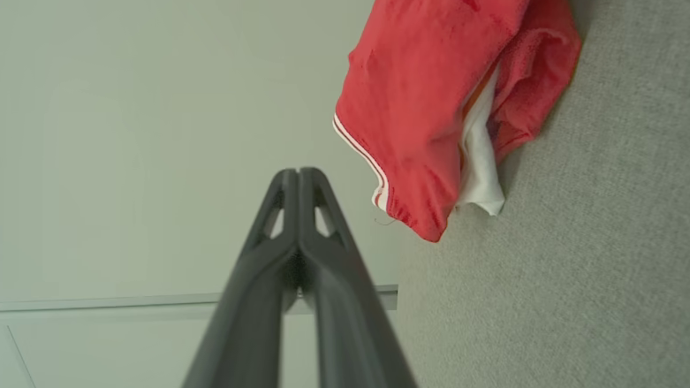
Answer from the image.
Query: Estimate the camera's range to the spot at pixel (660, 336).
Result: Maybe 0.161 meters.
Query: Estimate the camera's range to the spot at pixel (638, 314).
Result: Maybe 0.167 meters.
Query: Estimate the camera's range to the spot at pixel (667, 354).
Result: Maybe 0.160 meters.
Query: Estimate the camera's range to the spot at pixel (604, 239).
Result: Maybe 0.175 meters.
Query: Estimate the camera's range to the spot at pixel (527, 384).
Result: Maybe 0.233 meters.
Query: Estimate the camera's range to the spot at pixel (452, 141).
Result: Maybe 0.227 meters.
